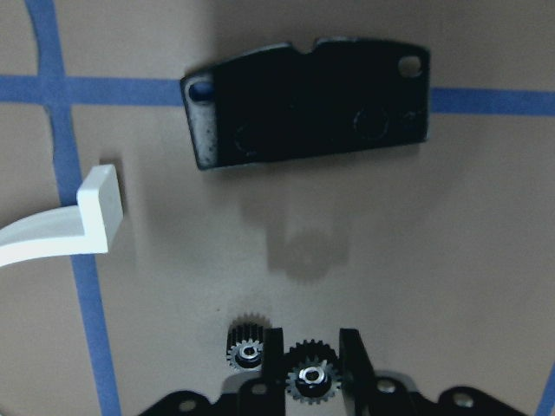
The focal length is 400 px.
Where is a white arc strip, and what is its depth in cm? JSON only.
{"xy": [62, 230], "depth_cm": 14.6}
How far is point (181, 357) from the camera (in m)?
0.20
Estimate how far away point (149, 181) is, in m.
0.16
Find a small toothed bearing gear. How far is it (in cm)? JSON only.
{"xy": [311, 378], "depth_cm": 15.1}
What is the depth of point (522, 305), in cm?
20.3
